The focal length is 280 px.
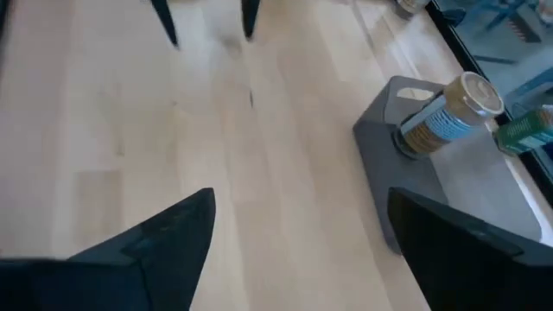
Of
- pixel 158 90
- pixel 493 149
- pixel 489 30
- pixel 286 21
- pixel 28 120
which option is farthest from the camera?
pixel 489 30

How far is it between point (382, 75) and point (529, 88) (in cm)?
288.6

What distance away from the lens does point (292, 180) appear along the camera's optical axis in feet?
1.005

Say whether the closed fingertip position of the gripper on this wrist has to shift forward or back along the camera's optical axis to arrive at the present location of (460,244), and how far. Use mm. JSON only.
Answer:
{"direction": "back", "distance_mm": 36}

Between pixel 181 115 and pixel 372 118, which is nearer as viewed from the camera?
pixel 181 115

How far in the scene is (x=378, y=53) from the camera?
48.8 centimetres

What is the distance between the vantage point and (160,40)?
33.1 cm

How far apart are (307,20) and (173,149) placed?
32.1cm

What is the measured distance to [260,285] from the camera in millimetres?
245

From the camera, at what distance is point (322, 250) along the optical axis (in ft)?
0.926

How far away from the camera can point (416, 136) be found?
35.7cm

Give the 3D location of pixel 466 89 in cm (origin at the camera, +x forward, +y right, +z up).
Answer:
(30.0, 20.4, 7.1)

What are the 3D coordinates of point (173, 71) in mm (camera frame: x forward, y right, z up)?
(318, -115, 95)

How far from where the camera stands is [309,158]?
330 millimetres

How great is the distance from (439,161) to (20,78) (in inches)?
19.54

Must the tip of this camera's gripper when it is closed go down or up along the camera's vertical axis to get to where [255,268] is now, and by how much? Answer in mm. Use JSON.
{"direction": "down", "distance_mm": 81}

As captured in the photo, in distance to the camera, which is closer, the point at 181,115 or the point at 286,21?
the point at 181,115

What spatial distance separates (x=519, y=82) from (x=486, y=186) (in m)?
3.054

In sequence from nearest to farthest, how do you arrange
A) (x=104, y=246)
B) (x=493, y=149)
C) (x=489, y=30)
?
(x=104, y=246) < (x=493, y=149) < (x=489, y=30)

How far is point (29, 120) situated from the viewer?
0.240m

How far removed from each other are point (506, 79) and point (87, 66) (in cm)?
319.7

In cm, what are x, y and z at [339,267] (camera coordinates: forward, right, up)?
(27.9, 6.3, -11.1)

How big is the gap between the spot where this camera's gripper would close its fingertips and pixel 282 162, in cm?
20.4

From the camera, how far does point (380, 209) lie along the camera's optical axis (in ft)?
1.057

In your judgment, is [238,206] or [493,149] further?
[493,149]

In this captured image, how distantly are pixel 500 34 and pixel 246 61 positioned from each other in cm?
372.7

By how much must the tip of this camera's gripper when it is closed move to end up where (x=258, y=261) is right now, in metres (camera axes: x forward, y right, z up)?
(0.145, -0.025, -0.077)
